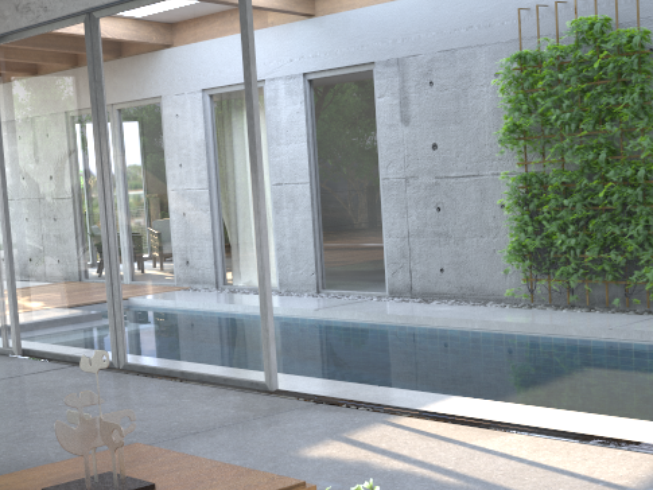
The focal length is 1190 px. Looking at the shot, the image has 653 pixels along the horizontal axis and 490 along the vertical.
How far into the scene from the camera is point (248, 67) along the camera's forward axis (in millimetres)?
7724

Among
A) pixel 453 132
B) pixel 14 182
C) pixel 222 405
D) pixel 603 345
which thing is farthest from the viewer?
pixel 453 132

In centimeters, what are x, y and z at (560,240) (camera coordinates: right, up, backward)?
(206, 4, -1072)

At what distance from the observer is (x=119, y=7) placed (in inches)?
343

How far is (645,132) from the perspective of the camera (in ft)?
33.7

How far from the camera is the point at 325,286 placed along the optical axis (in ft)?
44.5

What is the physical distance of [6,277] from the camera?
33.5 feet

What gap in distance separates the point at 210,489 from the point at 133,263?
4.88 m

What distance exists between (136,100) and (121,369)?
2.06 metres

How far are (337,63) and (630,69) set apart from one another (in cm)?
370

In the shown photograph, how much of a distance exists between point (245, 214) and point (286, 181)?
591cm

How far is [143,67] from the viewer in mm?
8573

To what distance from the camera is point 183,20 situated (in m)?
8.18

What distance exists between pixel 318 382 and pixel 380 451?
6.77ft

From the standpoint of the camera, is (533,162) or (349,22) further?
(349,22)

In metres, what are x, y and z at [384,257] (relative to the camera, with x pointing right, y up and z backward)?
(0.61, -0.14, -12.80)

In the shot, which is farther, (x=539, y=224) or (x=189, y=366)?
(x=539, y=224)

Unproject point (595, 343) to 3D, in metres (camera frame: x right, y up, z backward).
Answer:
(2.08, -0.77, -9.41)

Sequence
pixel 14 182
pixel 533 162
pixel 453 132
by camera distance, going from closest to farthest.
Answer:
pixel 14 182 < pixel 533 162 < pixel 453 132

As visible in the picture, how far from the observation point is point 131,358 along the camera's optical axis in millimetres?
9055

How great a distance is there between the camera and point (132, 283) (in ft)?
29.3

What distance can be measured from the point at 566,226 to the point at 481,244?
1164 mm

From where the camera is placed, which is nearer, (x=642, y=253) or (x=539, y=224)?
(x=642, y=253)
